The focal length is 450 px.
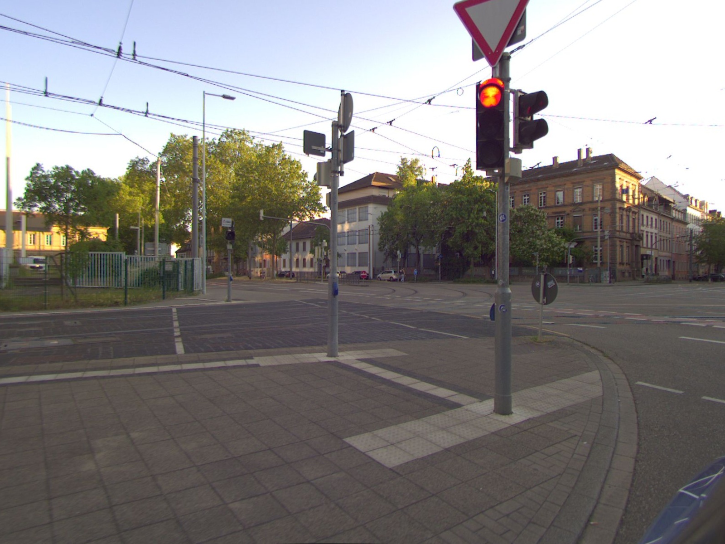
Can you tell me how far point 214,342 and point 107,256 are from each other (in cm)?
2012

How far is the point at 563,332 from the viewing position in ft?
31.5

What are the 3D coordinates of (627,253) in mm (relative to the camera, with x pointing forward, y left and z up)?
(65832, -37050, 2503)

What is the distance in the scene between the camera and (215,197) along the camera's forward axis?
57.0 metres

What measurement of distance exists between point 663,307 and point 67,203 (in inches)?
857

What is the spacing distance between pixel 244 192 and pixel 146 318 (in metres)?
43.2

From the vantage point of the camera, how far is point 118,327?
9738mm

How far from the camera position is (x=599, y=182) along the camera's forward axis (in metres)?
65.2

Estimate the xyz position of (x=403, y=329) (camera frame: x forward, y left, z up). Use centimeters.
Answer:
(994, -88, -121)

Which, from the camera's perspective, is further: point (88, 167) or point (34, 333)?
point (88, 167)

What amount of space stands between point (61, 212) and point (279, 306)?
8425 millimetres

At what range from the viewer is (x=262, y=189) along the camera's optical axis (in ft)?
174

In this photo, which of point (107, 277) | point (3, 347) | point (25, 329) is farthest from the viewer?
point (107, 277)

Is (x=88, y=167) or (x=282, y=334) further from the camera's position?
(x=88, y=167)

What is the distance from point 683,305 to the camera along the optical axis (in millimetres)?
17491

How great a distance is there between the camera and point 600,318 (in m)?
12.8

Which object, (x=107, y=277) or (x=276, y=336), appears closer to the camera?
(x=276, y=336)

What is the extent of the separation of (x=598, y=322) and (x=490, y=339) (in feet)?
15.2

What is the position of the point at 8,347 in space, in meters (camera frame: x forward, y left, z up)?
(7.27, 6.03, -1.24)

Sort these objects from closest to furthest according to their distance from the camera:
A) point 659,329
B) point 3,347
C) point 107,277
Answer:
1. point 3,347
2. point 659,329
3. point 107,277

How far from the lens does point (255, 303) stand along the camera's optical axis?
1707 cm

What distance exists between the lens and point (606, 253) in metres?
64.4

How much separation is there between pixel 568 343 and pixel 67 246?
16.7 meters
